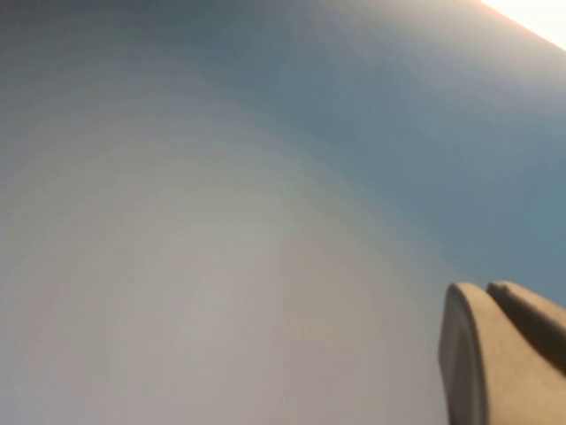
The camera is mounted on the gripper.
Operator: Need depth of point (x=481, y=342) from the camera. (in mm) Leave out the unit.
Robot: 84
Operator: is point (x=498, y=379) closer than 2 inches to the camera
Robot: no
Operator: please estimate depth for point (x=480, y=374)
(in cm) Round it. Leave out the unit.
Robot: 7
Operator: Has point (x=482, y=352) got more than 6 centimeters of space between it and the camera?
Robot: yes
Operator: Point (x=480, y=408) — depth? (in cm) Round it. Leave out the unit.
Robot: 6
